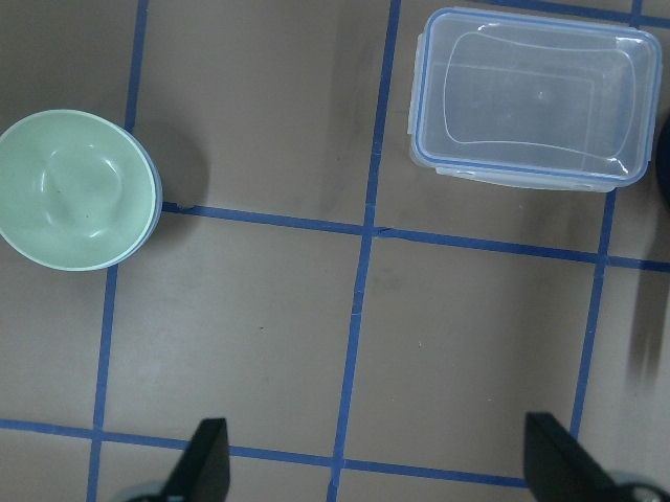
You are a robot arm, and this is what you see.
| the spot at [283, 205] range from camera | 48.3 centimeters |
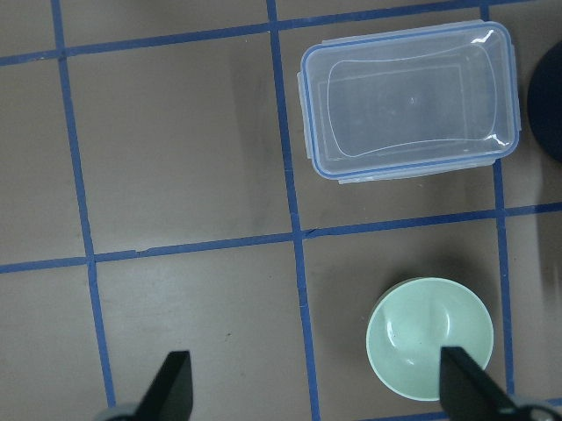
| the spot at [34, 338] range from camera | 49.1 centimeters |
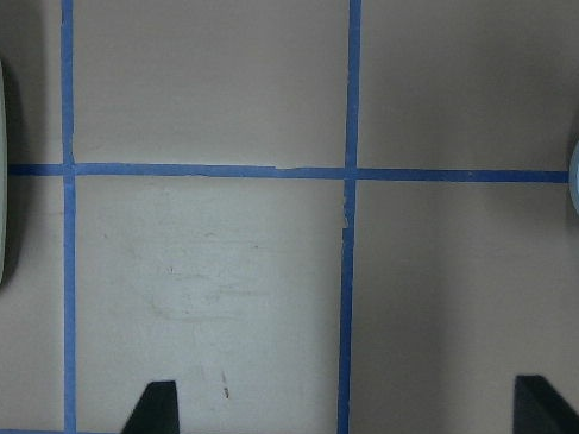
| the spot at [180, 384] range from camera | 49.3 centimeters |
